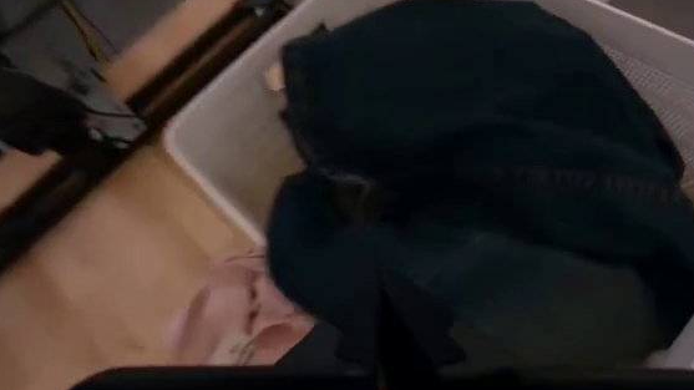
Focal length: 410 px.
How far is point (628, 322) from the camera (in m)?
0.242
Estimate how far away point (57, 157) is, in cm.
61.1
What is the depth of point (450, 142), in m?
0.276
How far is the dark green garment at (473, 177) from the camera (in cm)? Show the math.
True size ≈ 25.4 cm
Edges: (307, 163), (682, 195)
Apparent size = √((682 - 307)² + (195 - 163)²) = 376 px
Distance = focal length × true size / apparent size = 410 × 25.4 / 376 = 27.7 cm
